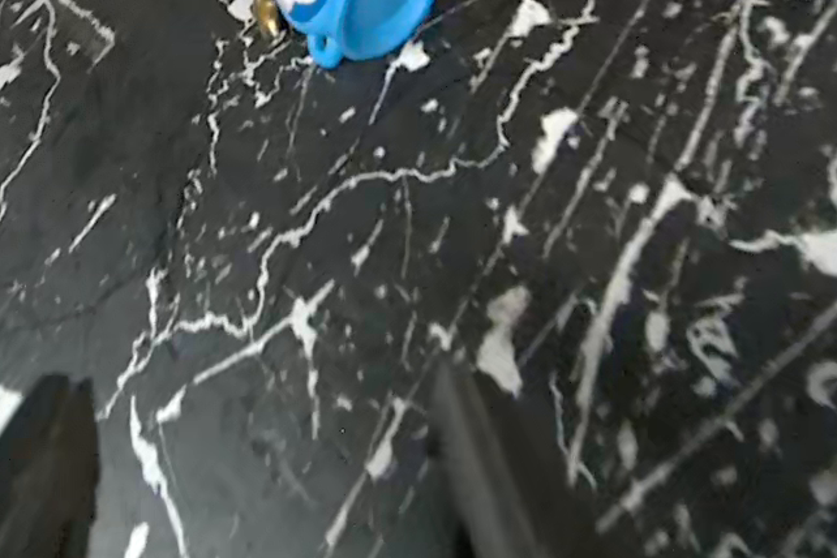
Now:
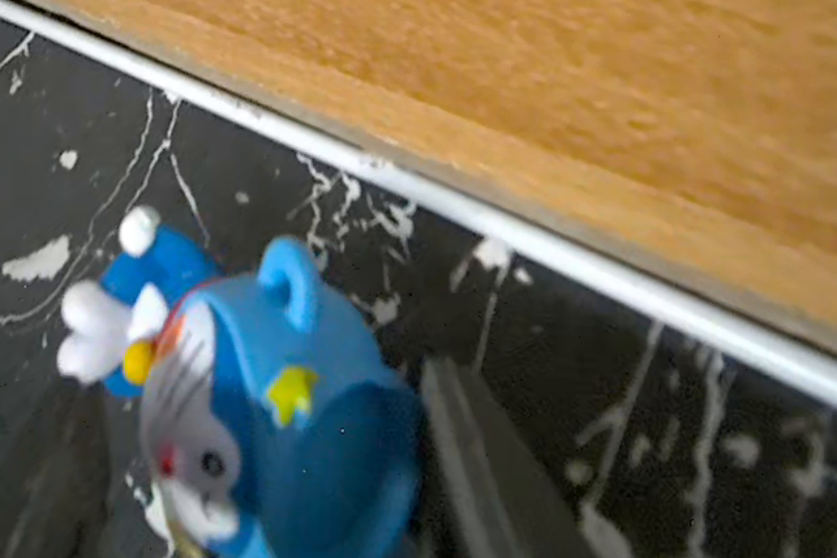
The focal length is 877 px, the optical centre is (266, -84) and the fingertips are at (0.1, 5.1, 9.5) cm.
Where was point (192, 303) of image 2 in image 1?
out of view
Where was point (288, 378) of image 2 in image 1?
out of view
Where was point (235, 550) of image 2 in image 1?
[310, 13]
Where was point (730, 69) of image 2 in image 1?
out of view
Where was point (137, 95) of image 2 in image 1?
out of view
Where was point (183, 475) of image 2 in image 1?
out of view
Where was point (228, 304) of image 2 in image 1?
out of view
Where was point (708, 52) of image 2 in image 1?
out of view
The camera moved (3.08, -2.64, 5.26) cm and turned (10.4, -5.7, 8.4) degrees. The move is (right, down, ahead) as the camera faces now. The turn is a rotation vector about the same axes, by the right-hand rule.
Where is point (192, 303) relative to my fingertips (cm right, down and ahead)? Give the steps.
In image 1: out of view, so can't triangulate
Depth by eye ≈ 9.5 cm
Right of the camera ≈ -0.8 cm
Down from the camera ≈ 3.9 cm
Offset = (right, down, depth) - fingertips = (-0.8, 3.9, 9.5) - (0.1, 5.1, 9.5) = (-0.9, -1.2, 0.0) cm
Would closing now pinch that exact spot? maybe
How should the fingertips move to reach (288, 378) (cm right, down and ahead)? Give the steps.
In image 1: out of view, so can't triangulate
Depth by eye ≈ 8.6 cm
Right of the camera ≈ 0.2 cm
Down from the camera ≈ 4.2 cm
Offset = (right, down, depth) - fingertips = (0.2, 4.2, 8.6) - (0.1, 5.1, 9.5) = (0.1, -0.9, -0.9) cm
Would closing now pinch that exact spot? maybe
